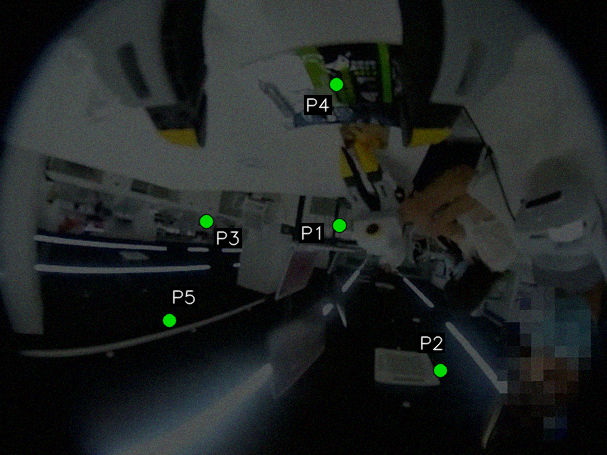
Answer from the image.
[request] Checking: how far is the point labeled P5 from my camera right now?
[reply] approx. 8.6 feet
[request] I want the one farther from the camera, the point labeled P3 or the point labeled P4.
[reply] the point labeled P3
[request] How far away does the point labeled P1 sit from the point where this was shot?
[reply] approx. 5.8 feet
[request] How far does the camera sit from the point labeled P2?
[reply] approx. 6.3 feet
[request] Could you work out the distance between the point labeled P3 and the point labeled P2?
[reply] approx. 18.2 feet
